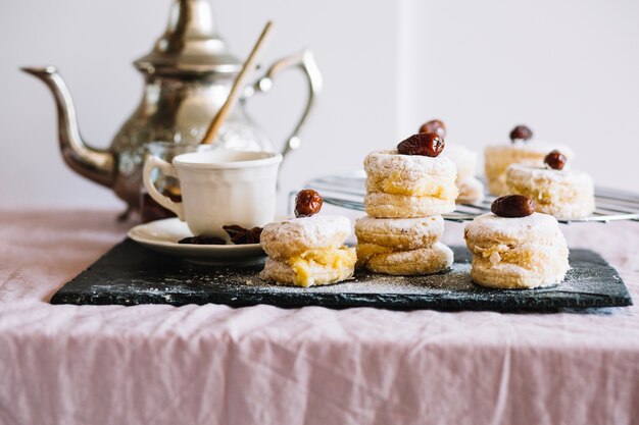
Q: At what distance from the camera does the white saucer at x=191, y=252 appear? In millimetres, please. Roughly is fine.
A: 805 millimetres.
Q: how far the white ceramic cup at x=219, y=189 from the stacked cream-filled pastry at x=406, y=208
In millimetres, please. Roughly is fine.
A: 123 millimetres.
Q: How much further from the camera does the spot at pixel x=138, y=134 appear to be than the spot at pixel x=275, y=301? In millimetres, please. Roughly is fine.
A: 276 millimetres.
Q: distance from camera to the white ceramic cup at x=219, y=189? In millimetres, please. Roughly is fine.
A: 820 millimetres.
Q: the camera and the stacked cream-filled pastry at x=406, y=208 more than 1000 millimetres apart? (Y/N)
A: N.
